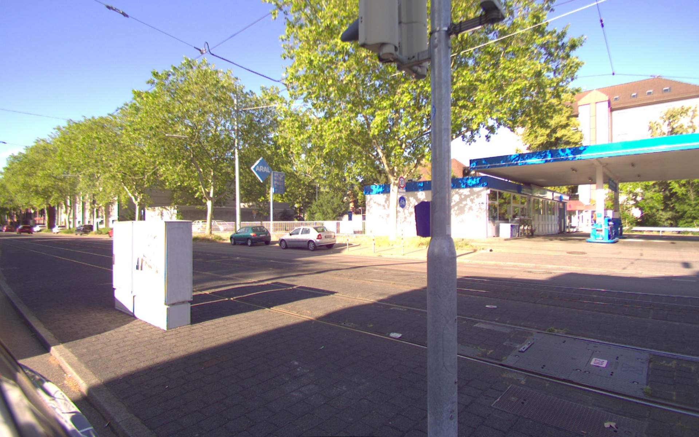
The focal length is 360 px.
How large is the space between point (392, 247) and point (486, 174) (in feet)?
30.6

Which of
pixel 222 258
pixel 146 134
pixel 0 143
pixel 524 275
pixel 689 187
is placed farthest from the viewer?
pixel 689 187

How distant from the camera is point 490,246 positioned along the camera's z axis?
19396 mm

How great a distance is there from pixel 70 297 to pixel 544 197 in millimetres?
35481

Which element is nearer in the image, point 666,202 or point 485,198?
point 485,198

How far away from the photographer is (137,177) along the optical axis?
41.9 metres

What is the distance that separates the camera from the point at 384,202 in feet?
91.5

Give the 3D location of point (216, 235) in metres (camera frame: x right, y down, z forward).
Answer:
(-12.84, 1.81, 36.55)

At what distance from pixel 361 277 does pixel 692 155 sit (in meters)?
20.7

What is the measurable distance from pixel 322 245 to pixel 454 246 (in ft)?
24.1

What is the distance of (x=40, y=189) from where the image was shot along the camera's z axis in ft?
183

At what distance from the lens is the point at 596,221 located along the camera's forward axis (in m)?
47.0

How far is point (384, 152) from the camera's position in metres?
24.1

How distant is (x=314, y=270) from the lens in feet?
34.4

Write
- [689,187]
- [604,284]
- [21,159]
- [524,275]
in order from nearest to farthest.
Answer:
1. [604,284]
2. [524,275]
3. [689,187]
4. [21,159]

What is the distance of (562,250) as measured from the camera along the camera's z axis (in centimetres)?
1713

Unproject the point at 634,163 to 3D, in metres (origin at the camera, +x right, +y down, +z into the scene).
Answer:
(17.06, -3.05, 21.34)

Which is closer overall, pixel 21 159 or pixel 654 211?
pixel 654 211

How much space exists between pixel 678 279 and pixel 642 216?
43943 mm

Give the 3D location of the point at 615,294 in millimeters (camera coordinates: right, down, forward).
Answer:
(5058, 1397, 6762)

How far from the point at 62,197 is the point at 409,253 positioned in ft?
213

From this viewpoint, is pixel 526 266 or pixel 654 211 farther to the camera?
pixel 654 211

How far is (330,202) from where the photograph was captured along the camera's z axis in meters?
34.7
